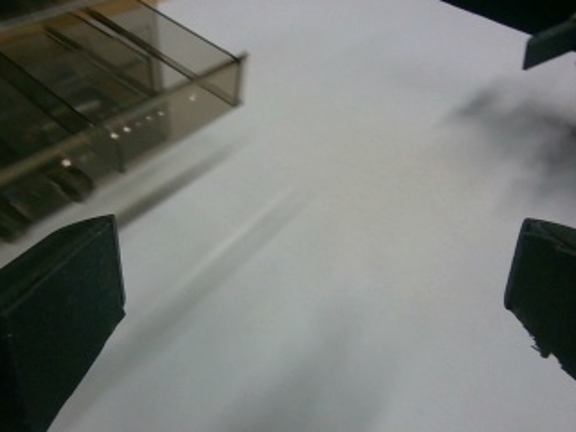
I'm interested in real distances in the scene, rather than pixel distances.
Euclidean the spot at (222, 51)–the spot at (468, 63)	13.7 inches
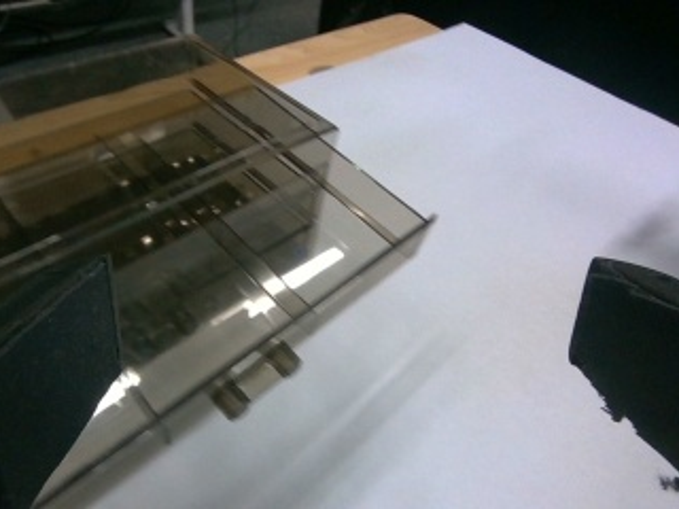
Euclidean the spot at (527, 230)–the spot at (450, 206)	2.5 inches
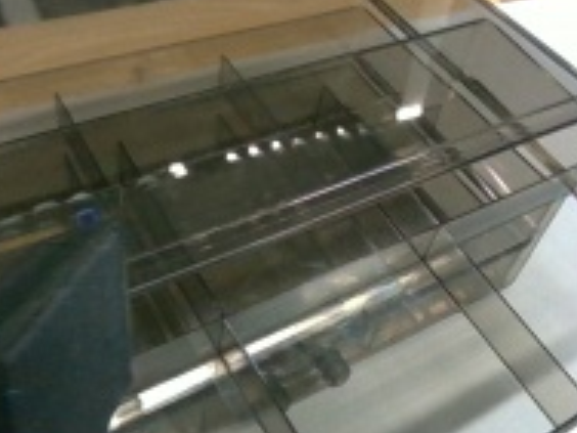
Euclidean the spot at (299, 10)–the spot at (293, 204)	5.9 inches
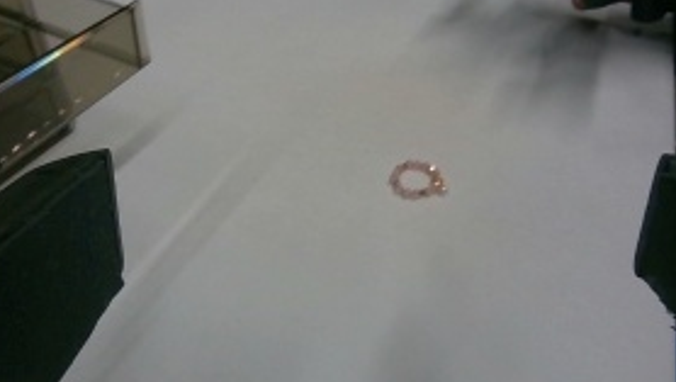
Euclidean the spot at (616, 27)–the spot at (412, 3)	6.5 inches
